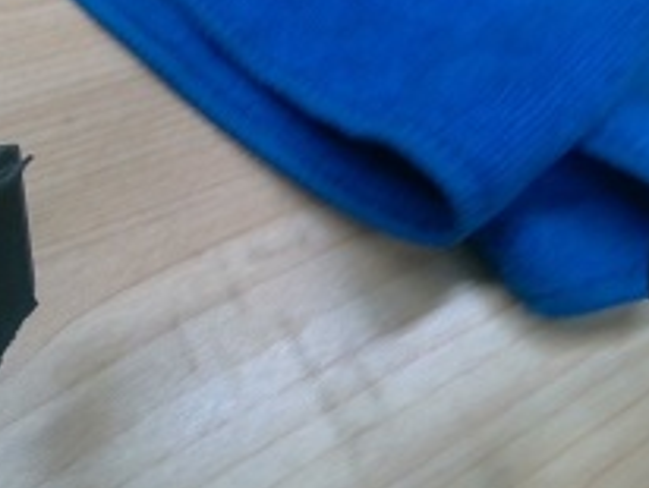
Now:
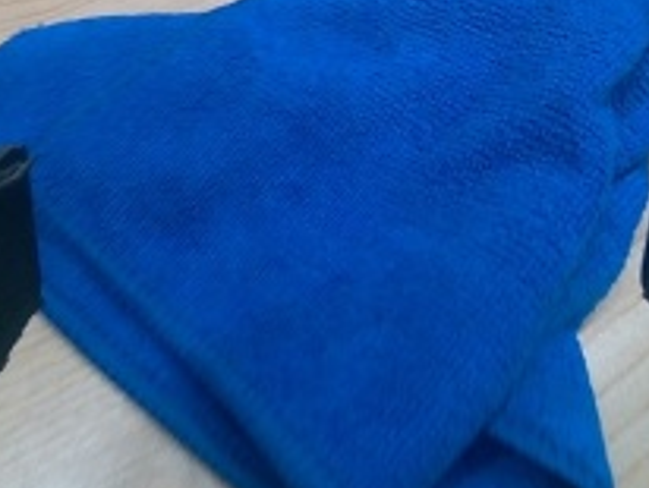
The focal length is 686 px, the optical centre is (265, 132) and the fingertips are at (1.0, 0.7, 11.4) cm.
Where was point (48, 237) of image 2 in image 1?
out of view
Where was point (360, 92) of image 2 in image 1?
out of view
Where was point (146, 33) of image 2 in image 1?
out of view
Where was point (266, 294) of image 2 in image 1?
[362, 42]
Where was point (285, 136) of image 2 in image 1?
out of view
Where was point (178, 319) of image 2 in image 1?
[272, 63]
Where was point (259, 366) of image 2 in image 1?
[357, 94]
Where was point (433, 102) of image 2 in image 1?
out of view
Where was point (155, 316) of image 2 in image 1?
[250, 59]
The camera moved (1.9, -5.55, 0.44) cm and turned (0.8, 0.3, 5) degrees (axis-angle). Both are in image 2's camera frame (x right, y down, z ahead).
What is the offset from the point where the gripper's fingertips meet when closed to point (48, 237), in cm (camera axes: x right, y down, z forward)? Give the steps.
Same point in image 1: out of view, so can't triangulate
Estimated depth ≈ 16.5 cm
Right of the camera = (x - centre x) * depth / focal length = (48 - 265) * 16.5 / 686 = -5.2 cm
Down from the camera = (y - centre y) * depth / focal length = (237 - 132) * 16.5 / 686 = 2.5 cm
From the fingertips = (right, down, depth) - fingertips = (-5.2, 2.5, 16.5) - (1.0, 0.7, 11.4) = (-6.2, 1.8, 5.1) cm
Between the fingers? no
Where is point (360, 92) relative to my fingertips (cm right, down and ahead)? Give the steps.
Same point in image 1: out of view, so can't triangulate
Estimated depth ≈ 17.2 cm
Right of the camera = (x - centre x) * depth / focal length = (360 - 265) * 17.2 / 686 = 2.4 cm
Down from the camera = (y - centre y) * depth / focal length = (92 - 132) * 17.2 / 686 = -1.0 cm
From the fingertips = (right, down, depth) - fingertips = (2.4, -1.0, 17.2) - (1.0, 0.7, 11.4) = (1.4, -1.7, 5.8) cm
Between the fingers? no
